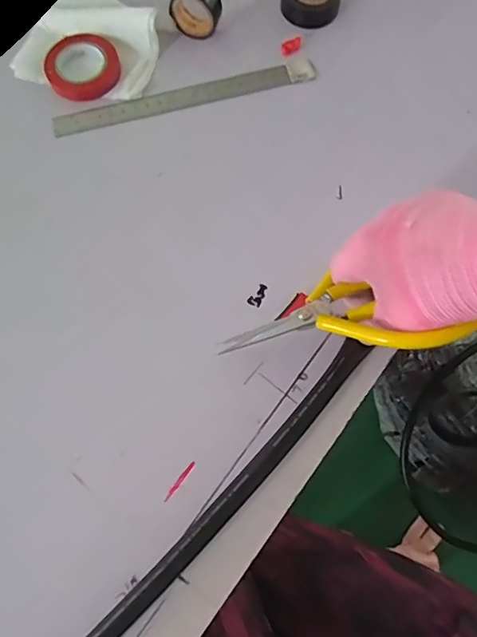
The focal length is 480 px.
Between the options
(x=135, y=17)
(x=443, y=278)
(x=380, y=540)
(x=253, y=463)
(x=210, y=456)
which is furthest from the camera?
(x=380, y=540)

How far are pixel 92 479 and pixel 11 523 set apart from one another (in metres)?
0.08

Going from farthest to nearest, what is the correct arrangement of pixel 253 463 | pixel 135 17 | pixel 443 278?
pixel 135 17 → pixel 253 463 → pixel 443 278

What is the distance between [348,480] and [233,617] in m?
0.76

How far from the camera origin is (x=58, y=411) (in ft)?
1.61

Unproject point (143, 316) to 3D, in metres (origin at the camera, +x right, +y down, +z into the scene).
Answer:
(-0.114, -0.002, 0.581)

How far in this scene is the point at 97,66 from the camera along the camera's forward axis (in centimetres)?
41.0

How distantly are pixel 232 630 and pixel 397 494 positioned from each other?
0.79m

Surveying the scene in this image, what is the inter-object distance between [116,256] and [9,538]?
0.32 metres

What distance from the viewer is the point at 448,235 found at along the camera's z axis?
24.4cm

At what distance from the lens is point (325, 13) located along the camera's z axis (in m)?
0.41

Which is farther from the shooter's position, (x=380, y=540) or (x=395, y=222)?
(x=380, y=540)

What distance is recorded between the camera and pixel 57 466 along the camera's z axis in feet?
1.50

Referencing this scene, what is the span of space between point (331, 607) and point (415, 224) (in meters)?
0.31

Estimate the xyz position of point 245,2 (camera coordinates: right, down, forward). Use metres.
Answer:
(0.007, -0.304, 0.464)

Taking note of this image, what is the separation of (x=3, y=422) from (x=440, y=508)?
83.8 cm

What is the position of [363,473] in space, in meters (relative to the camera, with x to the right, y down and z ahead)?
(0.277, 0.344, 1.067)

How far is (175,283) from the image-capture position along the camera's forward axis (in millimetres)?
600

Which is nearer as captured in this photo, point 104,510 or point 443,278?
point 443,278

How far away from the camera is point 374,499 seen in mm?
1056

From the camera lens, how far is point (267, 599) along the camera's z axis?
406mm

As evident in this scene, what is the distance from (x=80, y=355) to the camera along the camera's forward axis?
535 millimetres

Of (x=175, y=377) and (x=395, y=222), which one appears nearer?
(x=395, y=222)
